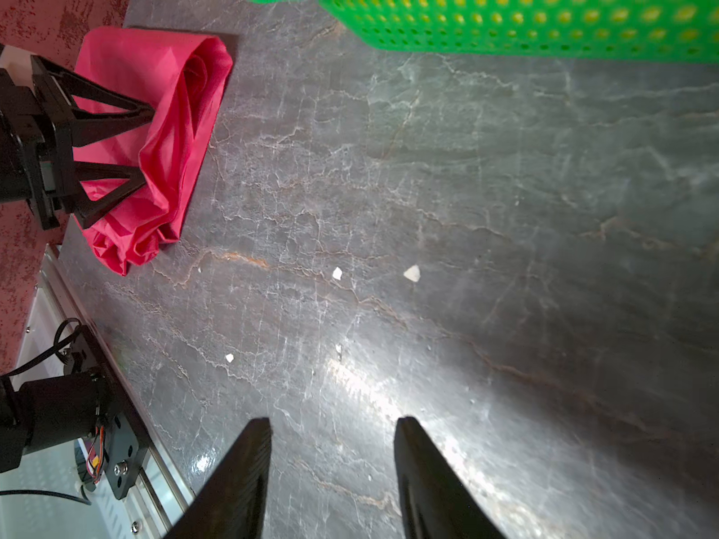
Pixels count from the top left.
**Question:** fingertips—the green basket located at [556, 28] distance? Reply in plain English.
**Answer:** Something like 168 mm.

**Question:** How far is it from the fingertips to the red raincoat located at [176, 93]? Reply in plain English.
**Answer:** Distance is 284 mm.

